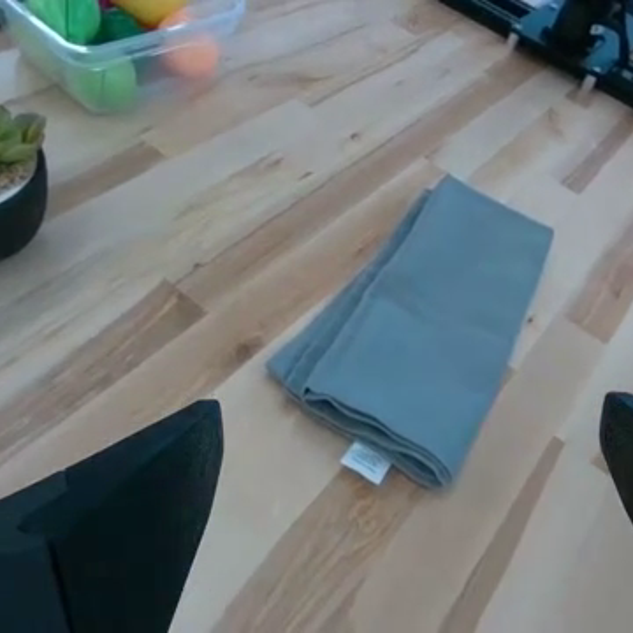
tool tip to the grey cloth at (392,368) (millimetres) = 242
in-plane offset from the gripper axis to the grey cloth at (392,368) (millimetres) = right by 11, down by 91
